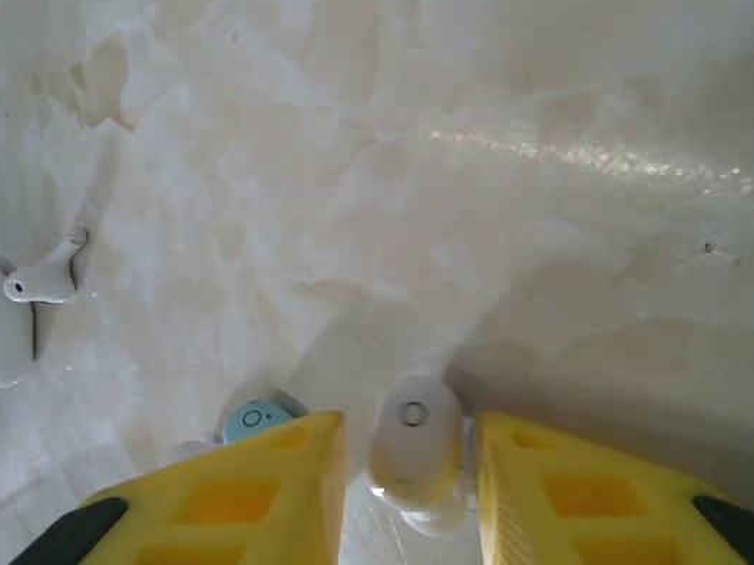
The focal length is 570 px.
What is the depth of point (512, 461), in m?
0.073
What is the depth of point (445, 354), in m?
0.102
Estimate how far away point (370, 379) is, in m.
0.114
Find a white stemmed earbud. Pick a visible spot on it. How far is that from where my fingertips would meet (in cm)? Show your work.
Where the fingertips would meet: at (411, 440), depth ~ 9.3 cm
White stemmed earbud: at (45, 281), depth ~ 18.9 cm
Forward = object depth - fingertip depth = 18.9 - 9.3 = 9.6 cm
Right of the fingertips ~ -12.3 cm
Down from the fingertips ~ -1.7 cm
Distance = sqrt(forward**2 + right**2 + down**2) = sqrt(9.6**2 + (-12.3)**2 + (-1.7)**2) = 15.7 cm
